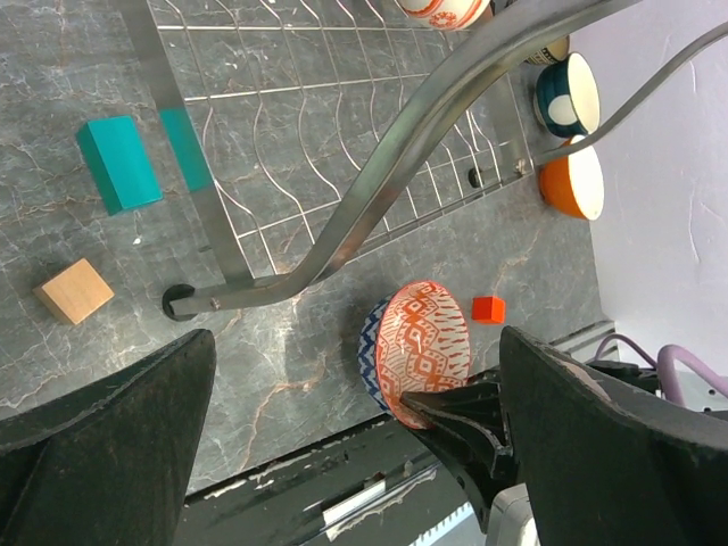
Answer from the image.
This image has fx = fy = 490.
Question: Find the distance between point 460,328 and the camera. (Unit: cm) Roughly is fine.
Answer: 43 centimetres

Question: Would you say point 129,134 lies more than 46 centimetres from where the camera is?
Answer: no

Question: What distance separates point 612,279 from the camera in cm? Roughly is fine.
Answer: 83 centimetres

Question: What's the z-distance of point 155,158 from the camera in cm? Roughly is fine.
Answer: 31 centimetres

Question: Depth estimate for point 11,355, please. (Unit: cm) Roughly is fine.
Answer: 25 centimetres

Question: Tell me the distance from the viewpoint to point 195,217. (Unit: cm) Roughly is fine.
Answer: 32 centimetres

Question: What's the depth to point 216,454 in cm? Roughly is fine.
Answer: 32 centimetres

